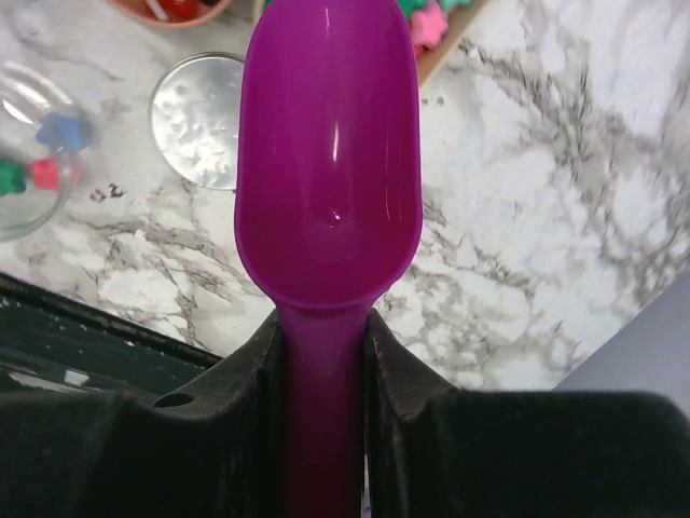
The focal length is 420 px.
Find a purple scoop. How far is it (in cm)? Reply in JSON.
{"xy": [329, 204], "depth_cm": 14.5}
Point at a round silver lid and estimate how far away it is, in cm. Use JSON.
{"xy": [195, 101], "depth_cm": 25.3}
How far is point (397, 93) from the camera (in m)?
0.138
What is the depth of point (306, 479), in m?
0.114
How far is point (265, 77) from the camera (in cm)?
14.0
